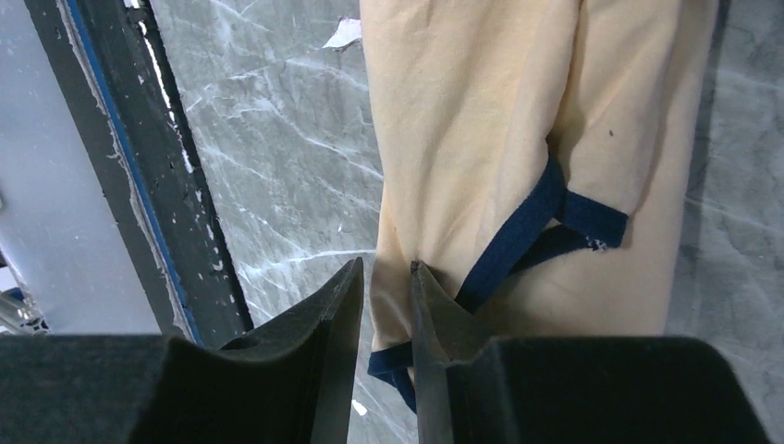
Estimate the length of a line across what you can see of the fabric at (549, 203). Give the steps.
Actual size ≈ 8.7 cm
Opposite edges: (381, 203), (681, 203)
Apparent size = 681 - 381 = 300 px
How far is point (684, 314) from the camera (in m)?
0.109
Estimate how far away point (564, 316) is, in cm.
11.3
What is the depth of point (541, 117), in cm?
9.5
